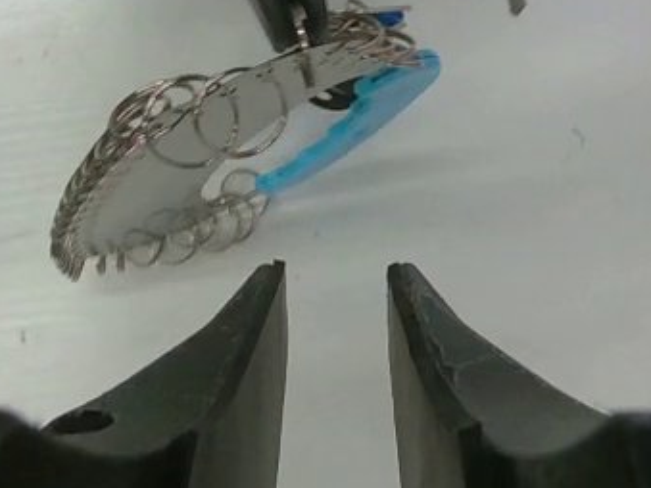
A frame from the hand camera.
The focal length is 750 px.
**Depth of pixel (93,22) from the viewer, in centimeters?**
roughly 30.9 centimeters

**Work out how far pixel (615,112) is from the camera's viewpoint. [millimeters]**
roughly 359 millimeters

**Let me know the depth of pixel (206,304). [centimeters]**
roughly 32.9 centimeters

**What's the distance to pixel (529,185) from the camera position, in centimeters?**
roughly 35.3 centimeters

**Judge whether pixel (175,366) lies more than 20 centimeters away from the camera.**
no

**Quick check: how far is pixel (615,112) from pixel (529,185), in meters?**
roughly 0.058 meters

